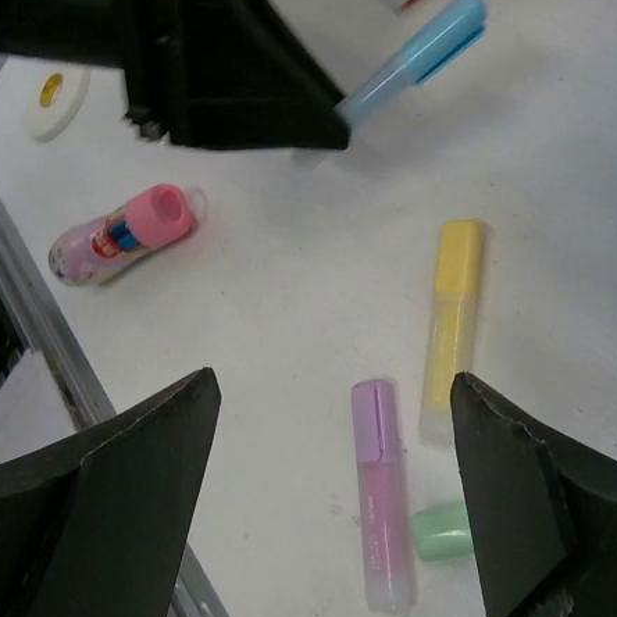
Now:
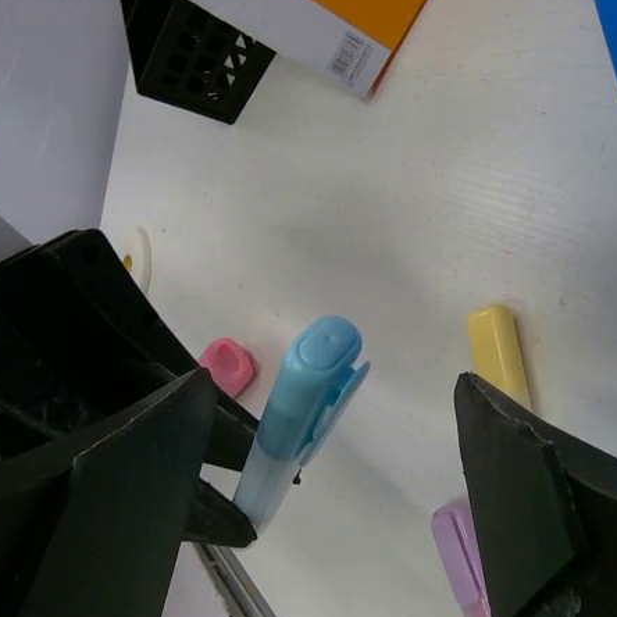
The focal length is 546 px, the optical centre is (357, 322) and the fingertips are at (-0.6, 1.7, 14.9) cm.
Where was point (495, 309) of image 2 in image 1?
[469, 223]
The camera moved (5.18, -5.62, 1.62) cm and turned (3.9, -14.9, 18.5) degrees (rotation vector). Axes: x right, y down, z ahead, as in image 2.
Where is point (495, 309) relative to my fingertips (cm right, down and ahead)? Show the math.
In image 1: (469, 223)
Lens distortion: small
With the camera's turn undone = (469, 223) rotated by (-3.9, 14.9, -18.5) degrees = (588, 198)
Disparity in y = 198 - 309 = -111 px
Pixels from centre = 198 - 322 = -124 px
Depth = (focal length × move down - pixels from centre × move ahead) / disparity = (546 × (-5.62) - (-124) × 1.62) / (-111) = (-3068.52 - (-200.88)) / (-111) = -2867.64 / (-111) = 25.8 cm
Right of the camera = (x - centre x) × depth / focal length = (495 - 357) × 25.8 / 546 = 6.5 cm
Down from the camera = (y - centre y) × depth / focal length = (309 - 322) × 25.8 / 546 = -0.6 cm
From the fingertips = (right, down, depth) - fingertips = (6.5, -0.6, 25.8) - (-0.6, 1.7, 14.9) = (7.1, -2.3, 10.9) cm
Would closing now pinch that exact spot? no
